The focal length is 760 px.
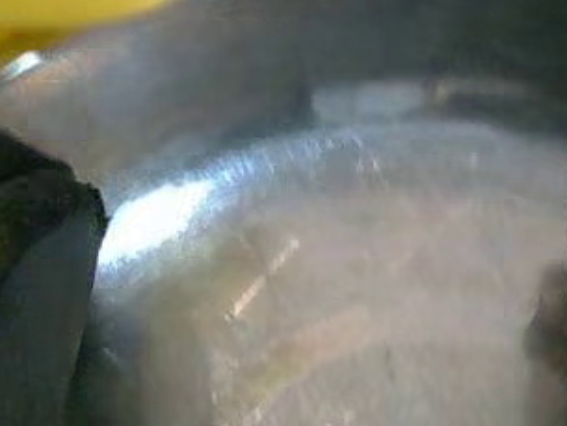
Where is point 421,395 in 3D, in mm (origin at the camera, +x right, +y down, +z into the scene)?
(18, 24, 104)

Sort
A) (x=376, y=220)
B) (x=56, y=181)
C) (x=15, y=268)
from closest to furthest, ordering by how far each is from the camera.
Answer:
(x=15, y=268), (x=56, y=181), (x=376, y=220)

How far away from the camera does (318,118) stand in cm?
11.7

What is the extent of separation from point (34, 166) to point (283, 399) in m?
0.045

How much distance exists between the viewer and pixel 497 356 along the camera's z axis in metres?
0.106

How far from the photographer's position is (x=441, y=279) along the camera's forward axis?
0.366 ft

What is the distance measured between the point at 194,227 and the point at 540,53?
0.057 m

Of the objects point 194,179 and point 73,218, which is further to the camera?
point 194,179

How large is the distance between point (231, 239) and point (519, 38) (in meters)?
0.052

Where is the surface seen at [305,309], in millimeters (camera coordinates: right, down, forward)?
(3, 14, 110)

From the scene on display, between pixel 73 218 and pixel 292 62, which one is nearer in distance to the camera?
pixel 73 218

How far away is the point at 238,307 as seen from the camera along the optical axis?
0.109 meters

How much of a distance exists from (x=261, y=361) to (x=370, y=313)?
0.056 ft

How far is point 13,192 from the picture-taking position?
88 millimetres

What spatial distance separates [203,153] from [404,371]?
4.3 centimetres

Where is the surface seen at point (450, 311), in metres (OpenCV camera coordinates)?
(0.024, 0.014, 0.110)

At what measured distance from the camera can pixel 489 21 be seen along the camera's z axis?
10.9 centimetres

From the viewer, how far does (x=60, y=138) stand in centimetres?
9.9

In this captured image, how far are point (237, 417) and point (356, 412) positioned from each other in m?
0.016

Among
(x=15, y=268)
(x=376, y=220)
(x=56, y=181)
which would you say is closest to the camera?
(x=15, y=268)

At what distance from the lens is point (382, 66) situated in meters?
0.114

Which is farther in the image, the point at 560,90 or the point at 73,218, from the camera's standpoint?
the point at 560,90

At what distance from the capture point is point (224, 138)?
11.5cm
